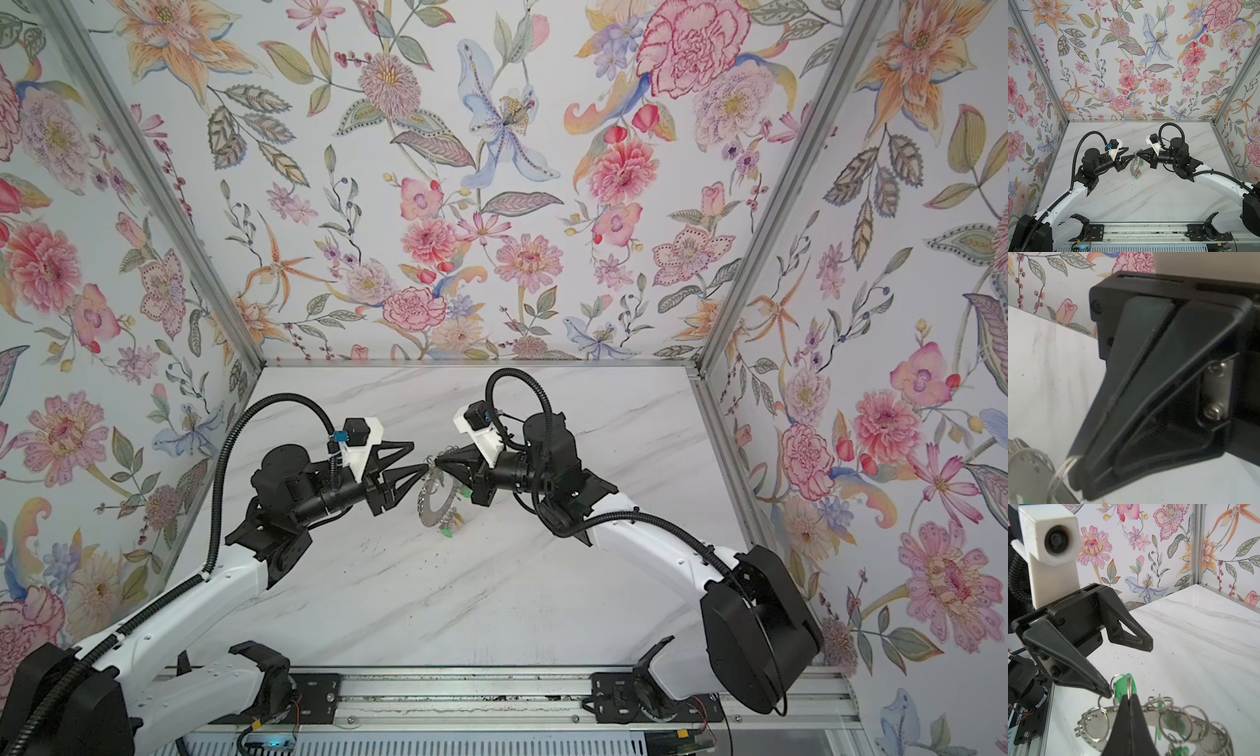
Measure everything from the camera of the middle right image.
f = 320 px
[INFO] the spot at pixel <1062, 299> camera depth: 0.811 m
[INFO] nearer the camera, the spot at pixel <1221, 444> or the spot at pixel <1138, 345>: the spot at pixel <1138, 345>
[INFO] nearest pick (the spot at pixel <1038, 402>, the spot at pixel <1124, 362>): the spot at pixel <1124, 362>
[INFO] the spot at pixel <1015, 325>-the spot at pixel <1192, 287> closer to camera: the spot at pixel <1192, 287>
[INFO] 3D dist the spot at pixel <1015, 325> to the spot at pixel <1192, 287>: 0.612 m
